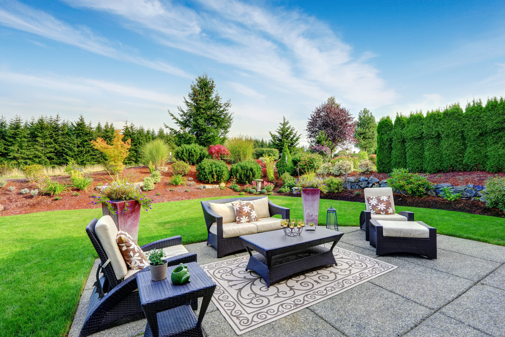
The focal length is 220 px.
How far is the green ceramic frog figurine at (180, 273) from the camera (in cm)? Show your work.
Endpoints: (180, 263), (180, 284)
True size ≈ 15.6 cm
Size in the image = 284 - 263 = 21 px
Distance = focal length × true size / size in the image = 220 × 15.6 / 21 = 163.4 cm
